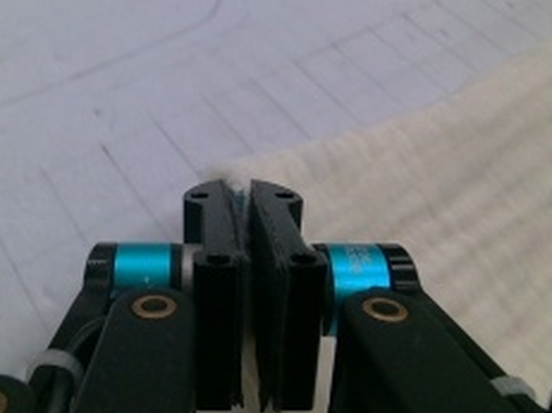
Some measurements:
### distance pixel (302,399) and the cloth located at (517,189)
[A] 4.9 in
[B] 3.4 in
[A]

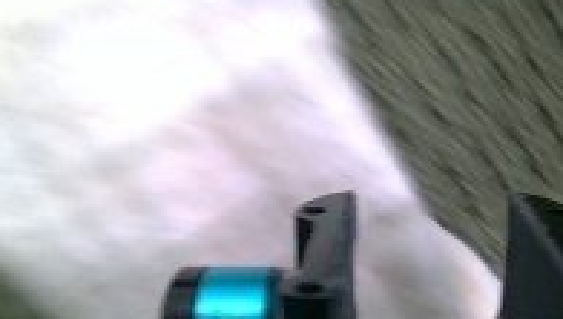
### distance the cloth located at (136,116) and pixel (406,99)
[A] 2.6 in
[B] 5.0 in
[A]

